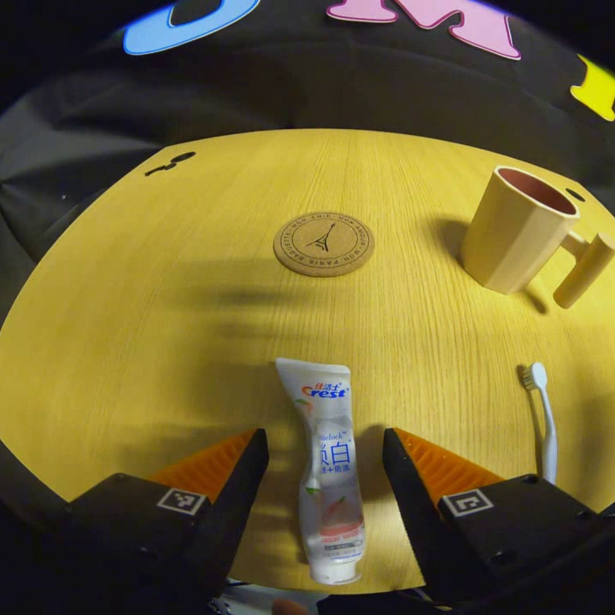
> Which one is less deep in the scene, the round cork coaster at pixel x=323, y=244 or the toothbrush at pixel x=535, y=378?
The toothbrush.
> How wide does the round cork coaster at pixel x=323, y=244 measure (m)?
0.090 m.
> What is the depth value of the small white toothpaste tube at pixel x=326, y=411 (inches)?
5.3 in.
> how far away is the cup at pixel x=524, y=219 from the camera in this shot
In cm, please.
13.6 cm.
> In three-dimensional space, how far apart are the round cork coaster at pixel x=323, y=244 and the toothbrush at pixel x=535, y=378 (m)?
0.214 m.
